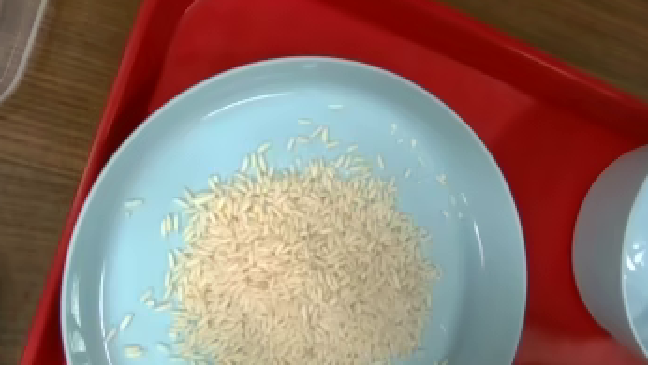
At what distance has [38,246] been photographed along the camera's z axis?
0.22m

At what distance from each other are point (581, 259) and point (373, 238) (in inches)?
3.97

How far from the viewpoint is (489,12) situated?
0.896 ft

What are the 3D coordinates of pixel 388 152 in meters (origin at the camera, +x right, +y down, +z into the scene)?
(0.027, -0.012, 0.254)

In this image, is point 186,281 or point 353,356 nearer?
point 186,281

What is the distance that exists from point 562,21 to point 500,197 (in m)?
0.10

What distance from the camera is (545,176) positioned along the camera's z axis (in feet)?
0.93

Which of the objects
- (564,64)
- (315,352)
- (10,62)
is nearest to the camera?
(10,62)

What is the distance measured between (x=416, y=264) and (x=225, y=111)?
10.2 centimetres

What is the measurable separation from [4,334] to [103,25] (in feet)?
0.39

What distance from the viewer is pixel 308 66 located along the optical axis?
0.23 m

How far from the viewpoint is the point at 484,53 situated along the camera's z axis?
0.26m

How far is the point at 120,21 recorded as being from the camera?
9.00 inches

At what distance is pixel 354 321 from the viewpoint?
9.83 inches

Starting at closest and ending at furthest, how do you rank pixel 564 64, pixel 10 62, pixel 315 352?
1. pixel 10 62
2. pixel 315 352
3. pixel 564 64

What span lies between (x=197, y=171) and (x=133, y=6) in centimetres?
6.6

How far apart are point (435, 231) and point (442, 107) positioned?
5.5 cm

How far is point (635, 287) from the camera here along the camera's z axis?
299 millimetres

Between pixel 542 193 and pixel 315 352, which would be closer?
pixel 315 352

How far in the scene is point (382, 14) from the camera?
252 mm

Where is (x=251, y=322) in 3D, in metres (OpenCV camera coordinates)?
(-0.028, 0.055, 0.236)

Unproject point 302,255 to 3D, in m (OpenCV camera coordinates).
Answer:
(-0.008, 0.029, 0.239)

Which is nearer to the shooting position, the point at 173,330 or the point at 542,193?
the point at 173,330
